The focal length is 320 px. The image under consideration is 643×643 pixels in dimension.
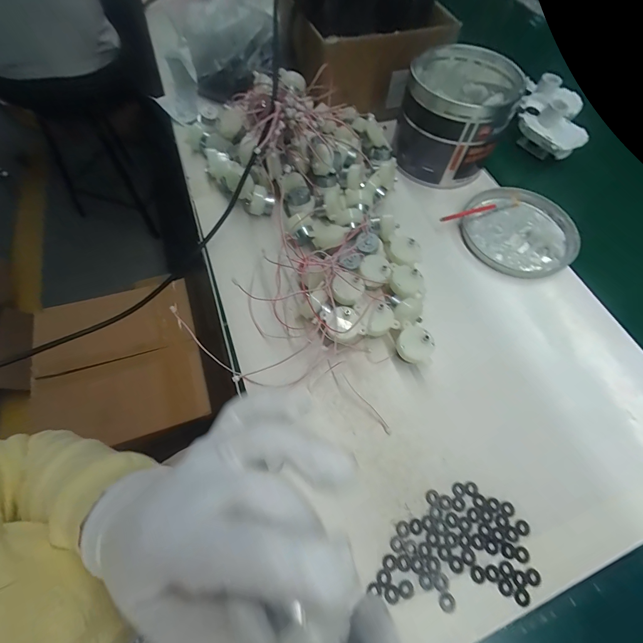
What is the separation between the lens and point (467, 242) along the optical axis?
375 mm

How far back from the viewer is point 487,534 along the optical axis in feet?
0.80

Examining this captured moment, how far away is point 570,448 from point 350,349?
209 millimetres

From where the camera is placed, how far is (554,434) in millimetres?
282

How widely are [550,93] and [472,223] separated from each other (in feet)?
0.90

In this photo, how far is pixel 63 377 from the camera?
1.691 ft

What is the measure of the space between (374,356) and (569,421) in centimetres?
18.4

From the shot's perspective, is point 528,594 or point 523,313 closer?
point 528,594

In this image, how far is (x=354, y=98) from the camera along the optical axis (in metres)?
0.44

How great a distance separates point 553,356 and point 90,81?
1224 millimetres

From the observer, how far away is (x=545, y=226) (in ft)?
1.24

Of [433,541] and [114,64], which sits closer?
[433,541]

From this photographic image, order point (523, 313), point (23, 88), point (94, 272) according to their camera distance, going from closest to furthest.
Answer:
1. point (523, 313)
2. point (23, 88)
3. point (94, 272)

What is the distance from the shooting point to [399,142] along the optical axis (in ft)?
1.35

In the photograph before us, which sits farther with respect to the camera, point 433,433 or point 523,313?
point 523,313

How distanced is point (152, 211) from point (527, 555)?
1.36 metres

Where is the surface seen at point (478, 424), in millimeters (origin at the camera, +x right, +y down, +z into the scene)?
(140, 92, 284)

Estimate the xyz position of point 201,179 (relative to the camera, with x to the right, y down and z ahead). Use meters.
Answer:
(-0.155, -0.184, 0.410)

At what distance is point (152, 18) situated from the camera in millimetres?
602

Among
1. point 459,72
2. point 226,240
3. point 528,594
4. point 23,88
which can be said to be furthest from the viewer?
point 23,88

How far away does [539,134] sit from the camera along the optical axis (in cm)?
43.4

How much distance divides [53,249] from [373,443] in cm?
185.6

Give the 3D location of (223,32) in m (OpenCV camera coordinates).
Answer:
(-0.137, -0.404, 0.443)
